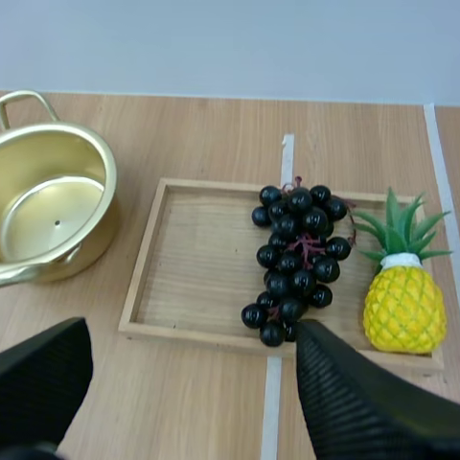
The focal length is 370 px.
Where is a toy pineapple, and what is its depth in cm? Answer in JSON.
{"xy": [403, 315], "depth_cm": 26.3}
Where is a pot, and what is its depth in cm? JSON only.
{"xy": [25, 208], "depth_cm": 39.5}
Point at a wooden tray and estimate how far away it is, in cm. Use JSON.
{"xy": [197, 273], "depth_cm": 35.0}
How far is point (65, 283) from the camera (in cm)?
36.2
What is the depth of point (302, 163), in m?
0.415
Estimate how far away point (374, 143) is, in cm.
42.3
